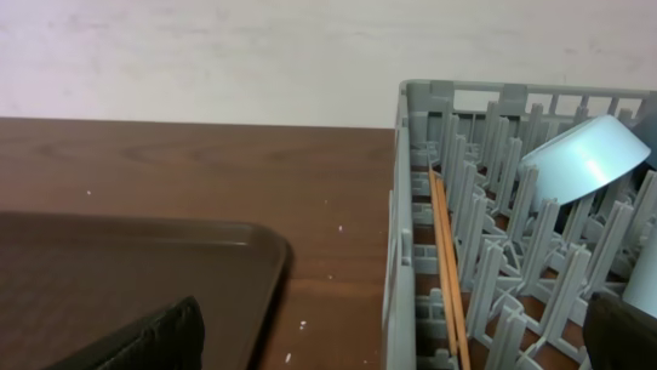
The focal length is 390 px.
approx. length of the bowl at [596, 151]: 9.1 centimeters
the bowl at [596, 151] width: 5.6 centimeters
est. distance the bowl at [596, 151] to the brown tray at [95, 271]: 43.7 centimeters
